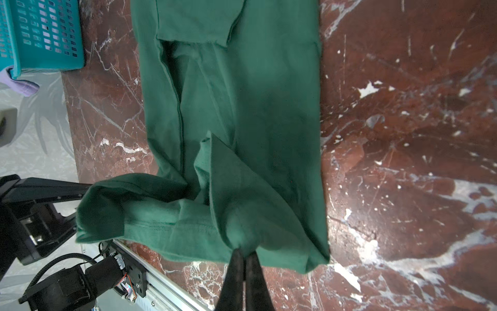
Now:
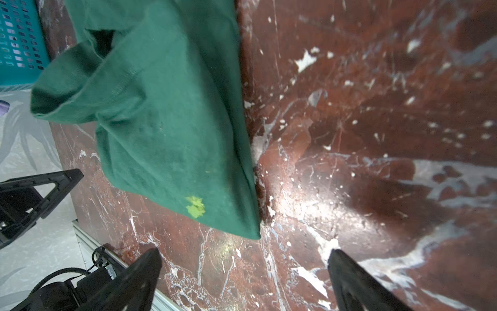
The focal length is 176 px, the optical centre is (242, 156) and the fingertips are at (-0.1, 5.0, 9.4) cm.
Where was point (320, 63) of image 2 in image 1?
[381, 94]
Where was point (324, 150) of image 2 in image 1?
[375, 165]
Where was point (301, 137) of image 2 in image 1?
[355, 151]
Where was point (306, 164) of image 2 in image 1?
[356, 174]
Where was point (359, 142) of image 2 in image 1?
[408, 161]
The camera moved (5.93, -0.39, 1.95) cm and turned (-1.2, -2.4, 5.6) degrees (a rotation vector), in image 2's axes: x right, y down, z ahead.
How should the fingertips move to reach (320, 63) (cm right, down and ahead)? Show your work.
In image 1: (381, 94)
Lens distortion: small
With the camera's turn undone = (381, 94) rotated by (1.2, 2.4, -5.6) degrees = (387, 73)
Disparity in x = 387 - 320 = 67 px
Pixels from centre = 387 - 242 = 145 px
Depth = (focal length * move right - pixels from centre * move ahead) / disparity = (176 * 5.93 - 145 * 1.95) / 67 = (1043.68 - 282.75) / 67 = 760.93 / 67 = 11.4 cm
Right of the camera ≈ 5.0 cm
Down from the camera ≈ -5.6 cm
Offset = (right, down, depth) - fingertips = (5.0, -5.6, 11.4) - (-0.1, 5.0, 9.4) = (5.1, -10.6, 2.0) cm
Would the fingertips close on that exact spot? no
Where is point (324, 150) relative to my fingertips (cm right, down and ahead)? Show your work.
In image 1: (375, 165)
Lens distortion: small
With the camera's turn undone = (375, 165) rotated by (1.2, 2.4, -5.6) degrees = (387, 148)
Disparity in x = 387 - 324 = 63 px
Pixels from centre = 387 - 242 = 145 px
Depth = (focal length * move right - pixels from centre * move ahead) / disparity = (176 * 5.93 - 145 * 1.95) / 63 = (1043.68 - 282.75) / 63 = 760.93 / 63 = 12.1 cm
Right of the camera = (x - centre x) * depth / focal length = (324 - 242) * 12.1 / 176 = 5.6 cm
Down from the camera = (y - centre y) * depth / focal length = (150 - 156) * 12.1 / 176 = -0.4 cm
Offset = (right, down, depth) - fingertips = (5.6, -0.4, 12.1) - (-0.1, 5.0, 9.4) = (5.7, -5.4, 2.7) cm
Would the fingertips close on that exact spot? no
